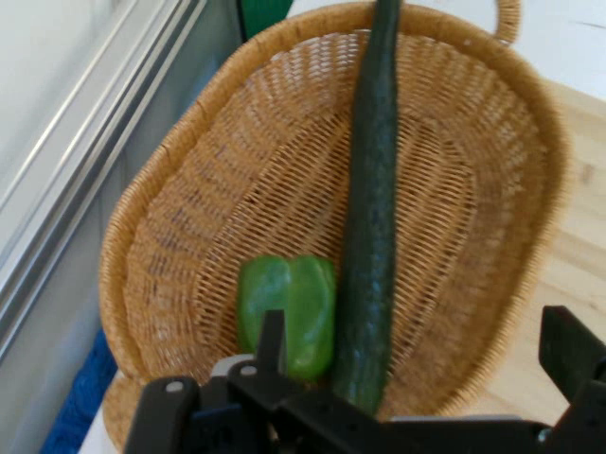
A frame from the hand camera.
What's the distance to the basket at 189,143 from the camera position?
Options: 22 cm | 42 cm
42 cm
closest to cam between point 528,50 and point 148,248?
Options: point 148,248 | point 528,50
point 148,248
How far is point 0,261 from where the picture was taken?
Options: 29 cm | 17 cm | 48 cm | 81 cm
48 cm
Tell me the depth offset from point 161,430 to point 398,63.
Options: 23 cm | 38 cm | 62 cm | 14 cm
38 cm
